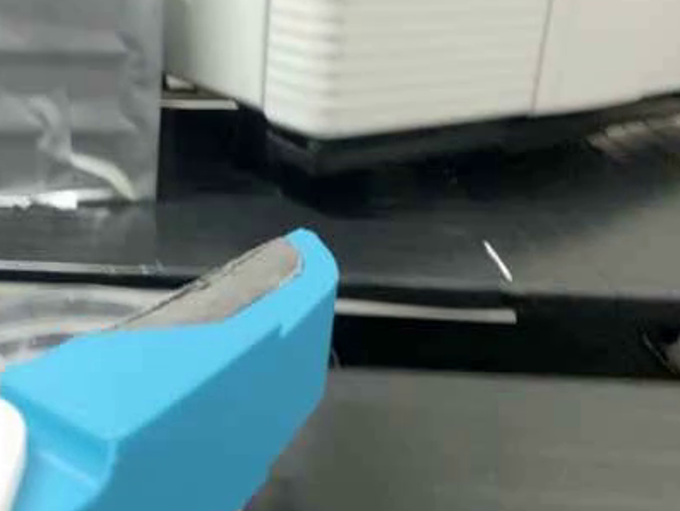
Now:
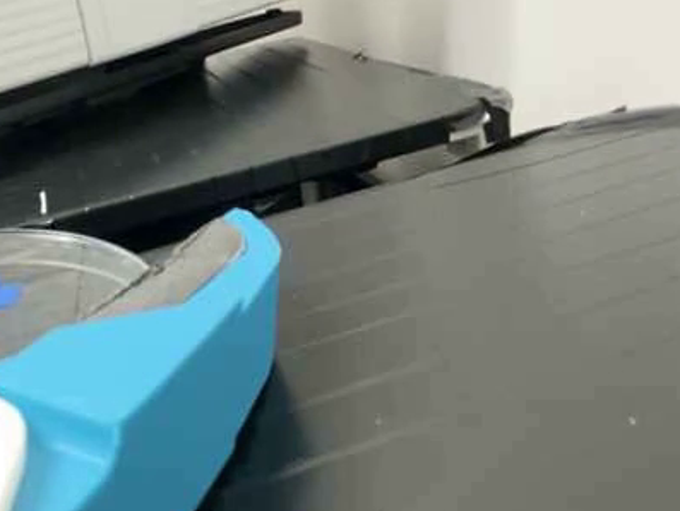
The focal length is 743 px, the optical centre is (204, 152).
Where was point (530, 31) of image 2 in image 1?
out of view
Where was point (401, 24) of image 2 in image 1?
out of view
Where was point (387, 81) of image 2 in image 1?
out of view
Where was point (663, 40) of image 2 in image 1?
out of view
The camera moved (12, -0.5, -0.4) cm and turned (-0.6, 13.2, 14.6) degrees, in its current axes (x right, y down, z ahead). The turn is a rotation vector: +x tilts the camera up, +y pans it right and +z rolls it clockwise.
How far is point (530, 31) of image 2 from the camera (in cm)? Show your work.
Same point in image 1: out of view, so can't triangulate
Depth by eye ≈ 41.6 cm
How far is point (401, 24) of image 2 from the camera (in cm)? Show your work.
Same point in image 1: out of view, so can't triangulate
Depth by eye ≈ 50.4 cm
